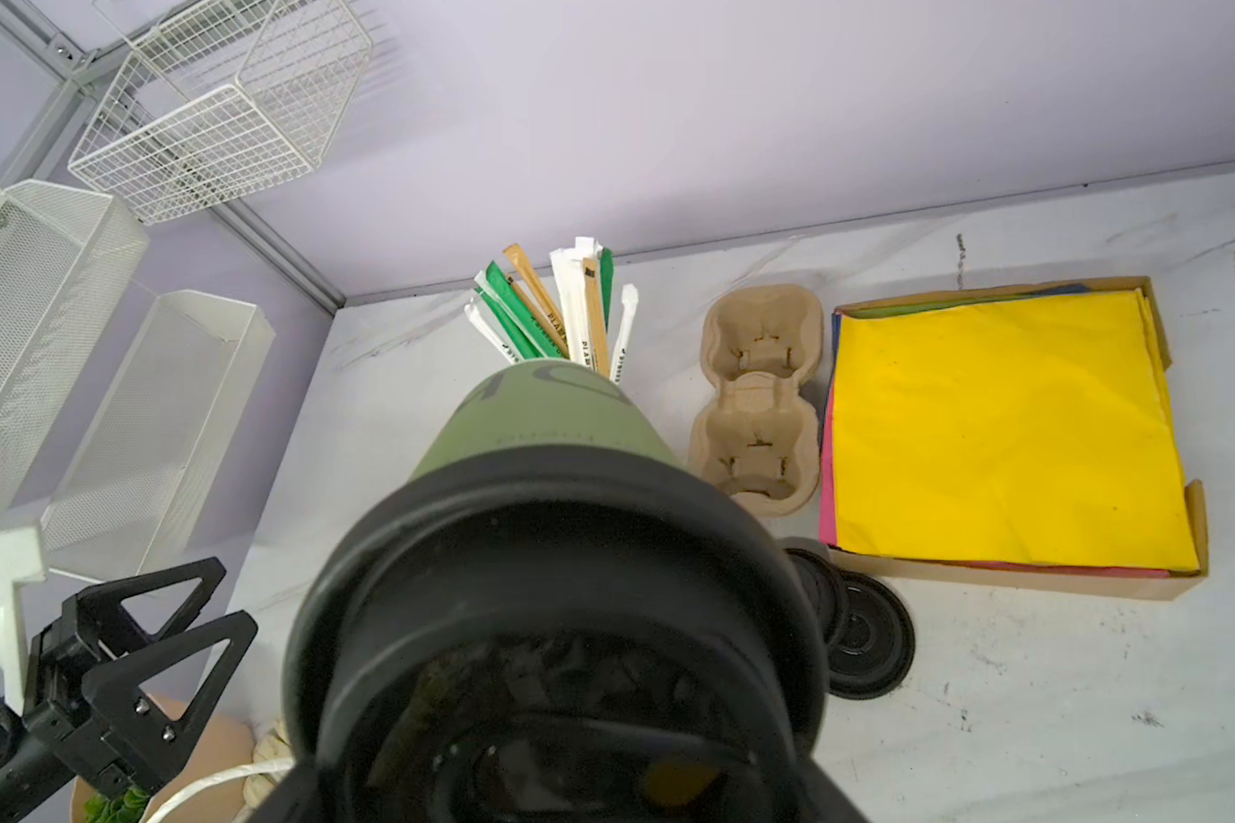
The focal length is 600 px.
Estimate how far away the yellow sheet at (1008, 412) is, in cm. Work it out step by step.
Real size ~ 19.2 cm
Opposite edges: (1001, 302), (1018, 562)
Size in the image = sqrt((1018 - 1001)**2 + (562 - 302)**2) = 261 px
Depth = focal length * real size / size in the image = 600 * 19.2 / 261 = 44.1 cm
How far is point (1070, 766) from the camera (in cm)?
38.8
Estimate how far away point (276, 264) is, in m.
0.909
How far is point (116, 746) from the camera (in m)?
0.306
